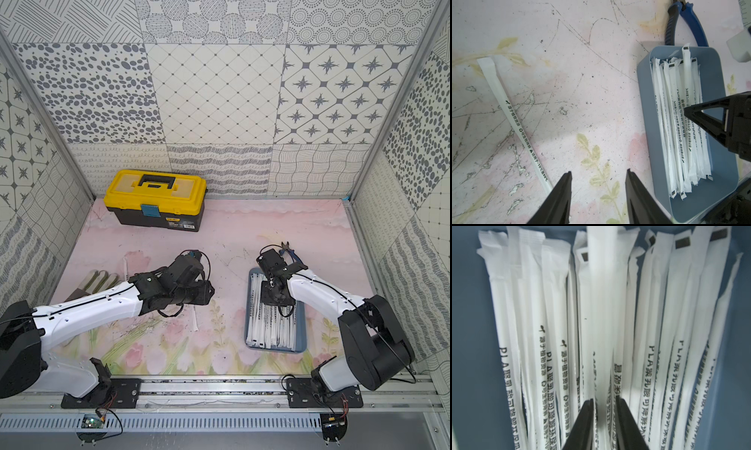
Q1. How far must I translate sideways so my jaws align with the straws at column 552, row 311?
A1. 3.4 centimeters left

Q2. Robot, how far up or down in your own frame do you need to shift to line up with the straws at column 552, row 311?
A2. 4.9 centimeters up

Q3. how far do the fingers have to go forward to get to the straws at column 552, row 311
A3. 3.0 centimeters

